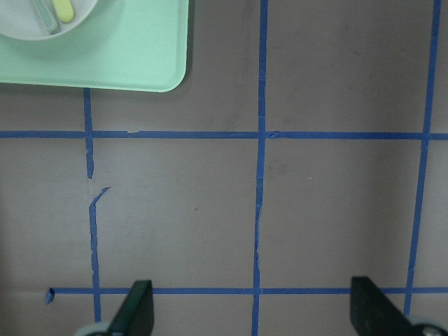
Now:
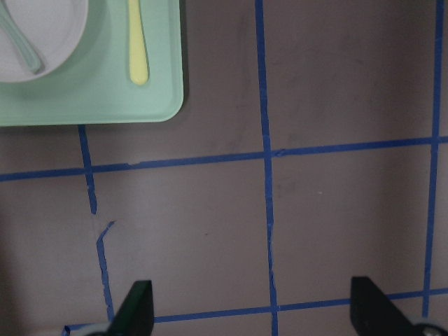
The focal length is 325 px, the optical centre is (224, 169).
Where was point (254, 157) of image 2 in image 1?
[249, 137]
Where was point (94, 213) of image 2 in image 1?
[89, 177]
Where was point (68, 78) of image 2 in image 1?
[79, 44]
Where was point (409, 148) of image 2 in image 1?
[400, 141]
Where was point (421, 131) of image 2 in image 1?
[413, 126]
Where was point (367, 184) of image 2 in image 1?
[357, 173]
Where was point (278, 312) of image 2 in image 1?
[261, 295]
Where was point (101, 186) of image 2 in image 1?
[98, 151]
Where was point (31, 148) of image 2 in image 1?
[36, 108]
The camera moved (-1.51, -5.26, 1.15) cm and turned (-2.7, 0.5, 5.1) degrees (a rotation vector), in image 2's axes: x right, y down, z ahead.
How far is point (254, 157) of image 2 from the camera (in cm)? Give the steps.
In image 1: (249, 137)
Lens distortion: small
With the camera's turn undone = (249, 137) rotated by (2.7, -0.5, -5.1) degrees = (243, 120)
Parallax in y = 120 − 157 = -37 px
Pixels from centre = 120 − 169 = -49 px
Depth = (focal length × move down − pixels from centre × move ahead) / parallax = (325 × (-5.26) − (-49) × 1.15) / (-37) = (-1709.5 − (-56.35)) / (-37) = -1653.15 / (-37) = 44.7 cm
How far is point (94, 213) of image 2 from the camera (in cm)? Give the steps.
In image 1: (89, 177)
Lens distortion: small
With the camera's turn undone = (89, 177) rotated by (2.7, -0.5, -5.1) degrees = (86, 174)
Parallax in y = 174 − 213 = -39 px
Pixels from centre = 174 − 169 = 5 px
Depth = (focal length × move down − pixels from centre × move ahead) / parallax = (325 × (-5.26) − 5 × 1.15) / (-39) = (-1709.5 − 5.75) / (-39) = -1715.25 / (-39) = 44.0 cm
